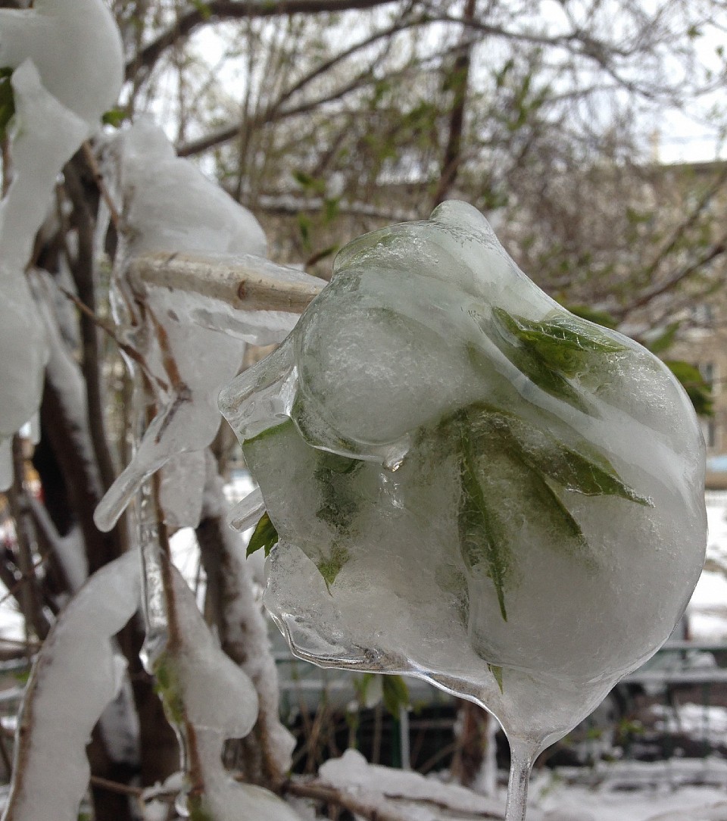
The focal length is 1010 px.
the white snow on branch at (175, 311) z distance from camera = 0.370 metres
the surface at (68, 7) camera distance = 0.392 metres
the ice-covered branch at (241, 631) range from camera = 0.532 metres
